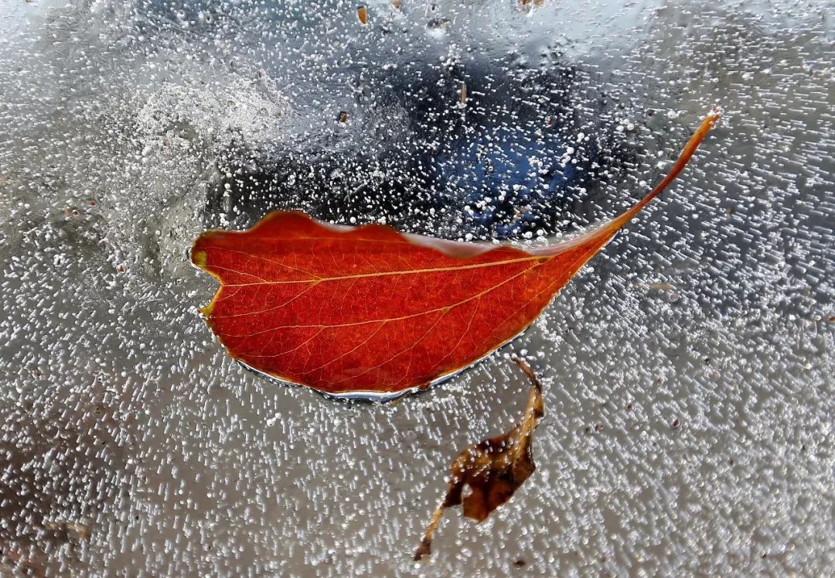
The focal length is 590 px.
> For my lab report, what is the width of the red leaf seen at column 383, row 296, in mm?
20 millimeters
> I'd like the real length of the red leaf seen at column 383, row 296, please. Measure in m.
0.059 meters
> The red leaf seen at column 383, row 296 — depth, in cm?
6.8 centimeters
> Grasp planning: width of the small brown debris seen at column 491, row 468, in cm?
0.8 centimeters
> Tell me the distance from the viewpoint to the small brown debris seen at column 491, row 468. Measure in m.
0.073 meters
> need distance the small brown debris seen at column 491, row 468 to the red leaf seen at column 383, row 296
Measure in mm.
26 millimeters
